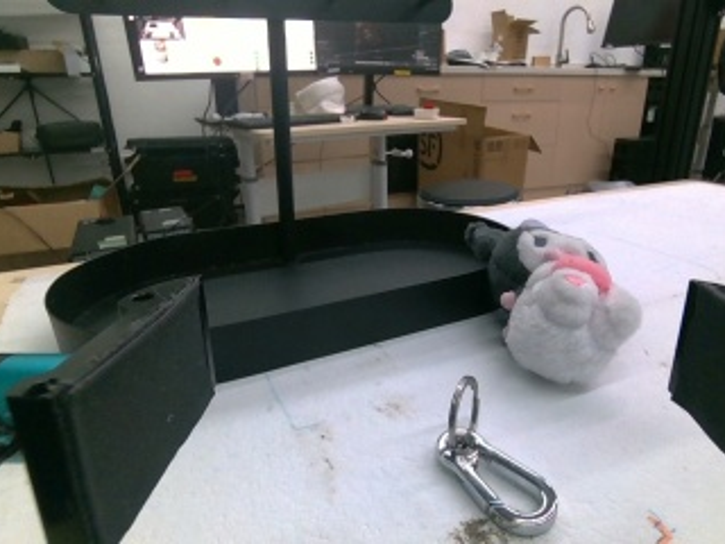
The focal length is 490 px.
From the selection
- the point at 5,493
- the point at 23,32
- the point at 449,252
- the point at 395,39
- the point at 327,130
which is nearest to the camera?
the point at 5,493

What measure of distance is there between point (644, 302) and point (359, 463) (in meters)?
0.228

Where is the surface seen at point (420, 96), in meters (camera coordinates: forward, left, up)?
(2.643, -0.316, 0.950)

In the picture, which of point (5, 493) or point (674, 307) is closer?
point (5, 493)

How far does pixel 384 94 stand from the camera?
2564 mm

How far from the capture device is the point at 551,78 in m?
2.918

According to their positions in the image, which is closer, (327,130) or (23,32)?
(327,130)

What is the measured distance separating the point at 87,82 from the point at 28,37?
0.973 ft

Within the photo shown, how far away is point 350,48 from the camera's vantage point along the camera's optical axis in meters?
1.851

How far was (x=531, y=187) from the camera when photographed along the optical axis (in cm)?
314.8

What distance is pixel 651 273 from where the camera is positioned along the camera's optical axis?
0.354 meters

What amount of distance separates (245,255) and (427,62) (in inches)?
72.34

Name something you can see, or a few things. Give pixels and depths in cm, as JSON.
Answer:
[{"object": "shallow black oval tray", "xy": [252, 257], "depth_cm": 38.2}]

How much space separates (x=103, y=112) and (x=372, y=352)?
8.852ft

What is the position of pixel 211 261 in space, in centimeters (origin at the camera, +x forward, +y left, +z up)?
(37.1, 11.0, 0.8)

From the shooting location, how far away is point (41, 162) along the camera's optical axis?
2.612 meters

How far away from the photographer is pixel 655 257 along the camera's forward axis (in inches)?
15.14

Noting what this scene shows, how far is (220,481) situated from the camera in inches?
7.06
